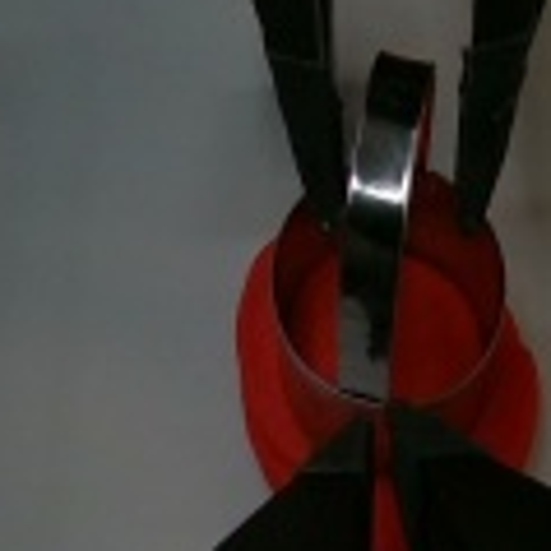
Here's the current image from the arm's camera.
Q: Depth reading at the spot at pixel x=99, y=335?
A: ~0.204 m.
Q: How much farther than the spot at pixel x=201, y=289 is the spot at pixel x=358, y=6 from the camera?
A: ~0.049 m.
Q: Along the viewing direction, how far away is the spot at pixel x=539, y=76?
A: ~0.233 m.
